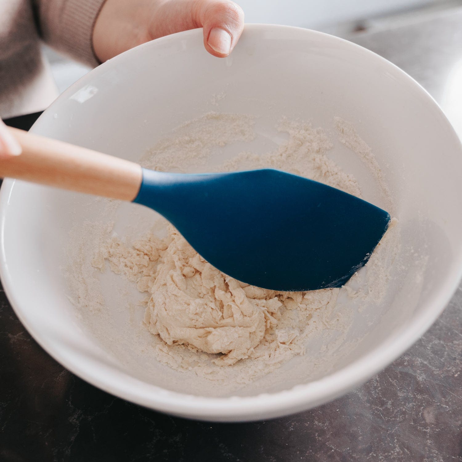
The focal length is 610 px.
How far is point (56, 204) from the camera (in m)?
0.316
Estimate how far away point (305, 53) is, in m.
0.331
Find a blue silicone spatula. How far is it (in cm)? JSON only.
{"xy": [227, 212], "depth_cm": 31.9}
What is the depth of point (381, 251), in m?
0.313
